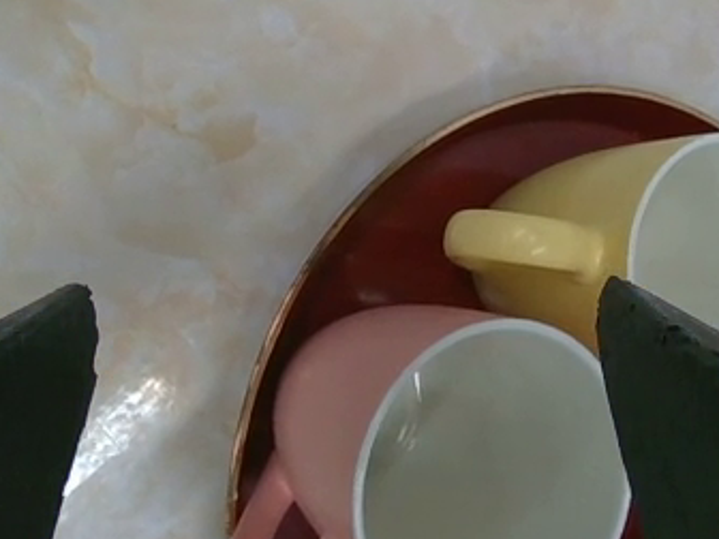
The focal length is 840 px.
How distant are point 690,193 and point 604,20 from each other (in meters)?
0.12

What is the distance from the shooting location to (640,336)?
5.08 inches

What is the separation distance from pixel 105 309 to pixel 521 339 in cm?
13.6

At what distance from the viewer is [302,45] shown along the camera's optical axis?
29.7cm

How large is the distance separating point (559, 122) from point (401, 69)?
6.8 centimetres

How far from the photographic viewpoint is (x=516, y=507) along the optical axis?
25.3 centimetres

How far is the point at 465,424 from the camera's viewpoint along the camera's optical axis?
289 millimetres

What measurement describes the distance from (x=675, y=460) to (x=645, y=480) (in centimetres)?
1.4

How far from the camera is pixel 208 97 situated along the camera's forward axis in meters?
0.28

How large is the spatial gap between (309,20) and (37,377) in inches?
8.12

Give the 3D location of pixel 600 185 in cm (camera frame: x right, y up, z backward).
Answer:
(7.2, 2.6, -25.0)

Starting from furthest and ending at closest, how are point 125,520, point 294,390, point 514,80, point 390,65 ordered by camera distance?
1. point 514,80
2. point 390,65
3. point 125,520
4. point 294,390

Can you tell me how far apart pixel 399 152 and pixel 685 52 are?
0.15 meters

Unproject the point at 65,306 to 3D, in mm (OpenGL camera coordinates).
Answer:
(-46, -6, -134)

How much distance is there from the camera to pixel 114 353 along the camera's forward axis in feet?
0.91

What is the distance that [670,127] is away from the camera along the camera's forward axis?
34.0cm

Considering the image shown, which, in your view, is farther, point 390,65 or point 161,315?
point 390,65

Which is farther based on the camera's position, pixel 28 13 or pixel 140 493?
pixel 140 493

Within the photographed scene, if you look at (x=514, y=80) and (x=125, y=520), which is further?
(x=514, y=80)

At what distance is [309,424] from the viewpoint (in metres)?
0.24

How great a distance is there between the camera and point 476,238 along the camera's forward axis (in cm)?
23.4

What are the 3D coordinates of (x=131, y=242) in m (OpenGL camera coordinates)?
(-0.075, 0.009, -0.278)

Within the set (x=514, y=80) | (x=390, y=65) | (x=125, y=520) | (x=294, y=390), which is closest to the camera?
(x=294, y=390)
